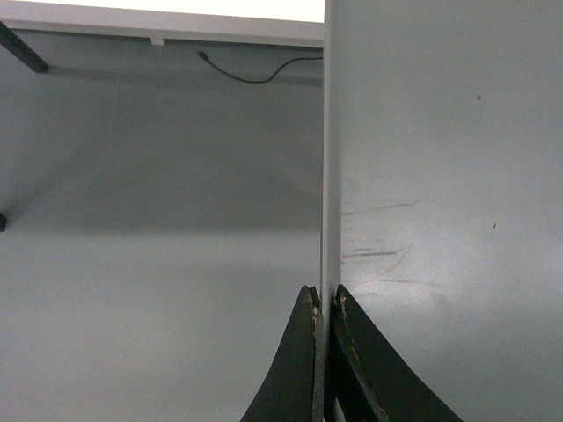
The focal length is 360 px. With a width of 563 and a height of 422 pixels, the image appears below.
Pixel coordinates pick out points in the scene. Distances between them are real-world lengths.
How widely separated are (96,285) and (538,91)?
1045 mm

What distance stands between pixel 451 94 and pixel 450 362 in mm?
93

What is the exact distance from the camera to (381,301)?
108mm

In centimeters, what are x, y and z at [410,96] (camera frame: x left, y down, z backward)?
(-4.3, -4.4, -12.8)

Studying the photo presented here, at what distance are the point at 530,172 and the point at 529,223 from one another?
19 mm

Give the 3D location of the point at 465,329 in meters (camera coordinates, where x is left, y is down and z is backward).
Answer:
(-0.054, 0.034, -0.110)

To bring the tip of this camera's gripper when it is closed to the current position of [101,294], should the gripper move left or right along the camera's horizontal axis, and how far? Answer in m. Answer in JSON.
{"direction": "left", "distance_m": 0.512}

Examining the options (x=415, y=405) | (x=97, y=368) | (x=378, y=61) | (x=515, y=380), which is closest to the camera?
(x=415, y=405)

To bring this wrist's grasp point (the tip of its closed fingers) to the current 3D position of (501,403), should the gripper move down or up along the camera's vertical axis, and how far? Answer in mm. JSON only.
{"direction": "down", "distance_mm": 32}

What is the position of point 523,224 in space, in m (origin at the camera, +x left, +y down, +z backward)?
(-0.079, 0.002, -0.121)

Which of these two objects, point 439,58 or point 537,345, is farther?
point 439,58

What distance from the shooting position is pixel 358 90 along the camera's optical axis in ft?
0.419

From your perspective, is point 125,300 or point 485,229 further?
point 125,300

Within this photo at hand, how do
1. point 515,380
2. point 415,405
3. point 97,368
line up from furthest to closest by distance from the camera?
point 97,368 > point 515,380 > point 415,405

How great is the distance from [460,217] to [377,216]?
3.0 centimetres

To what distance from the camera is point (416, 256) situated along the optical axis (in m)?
0.112

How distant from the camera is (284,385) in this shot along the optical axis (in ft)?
0.210

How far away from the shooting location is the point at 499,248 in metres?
0.118

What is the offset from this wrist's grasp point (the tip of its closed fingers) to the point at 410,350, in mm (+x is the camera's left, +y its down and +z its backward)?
(-27, 17, -6)

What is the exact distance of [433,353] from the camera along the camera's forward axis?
0.350 ft

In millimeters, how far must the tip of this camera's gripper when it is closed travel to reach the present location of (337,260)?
15

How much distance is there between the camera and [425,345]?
0.107m

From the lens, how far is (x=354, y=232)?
111mm

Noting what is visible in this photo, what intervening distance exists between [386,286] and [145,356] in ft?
3.118

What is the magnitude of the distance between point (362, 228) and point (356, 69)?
6.0 centimetres

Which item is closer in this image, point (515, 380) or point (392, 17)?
point (515, 380)

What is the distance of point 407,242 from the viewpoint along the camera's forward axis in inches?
4.42
